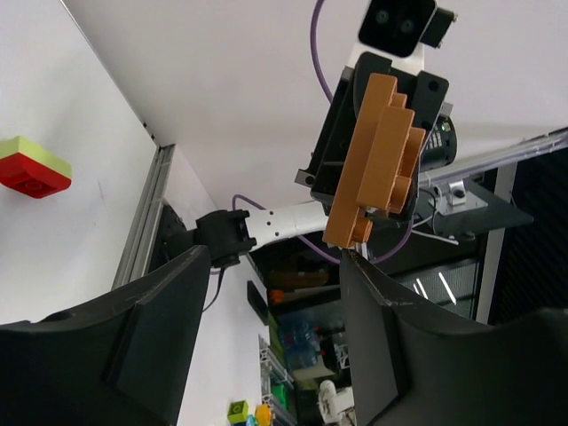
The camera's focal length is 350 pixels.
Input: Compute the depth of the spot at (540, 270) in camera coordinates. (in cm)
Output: 337.0 centimetres
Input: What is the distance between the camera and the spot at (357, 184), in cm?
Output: 12.1 centimetres
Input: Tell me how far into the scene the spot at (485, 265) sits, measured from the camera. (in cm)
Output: 403.3 centimetres
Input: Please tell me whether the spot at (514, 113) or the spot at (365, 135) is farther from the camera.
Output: The spot at (514, 113)
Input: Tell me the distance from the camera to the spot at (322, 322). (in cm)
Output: 472.1 centimetres
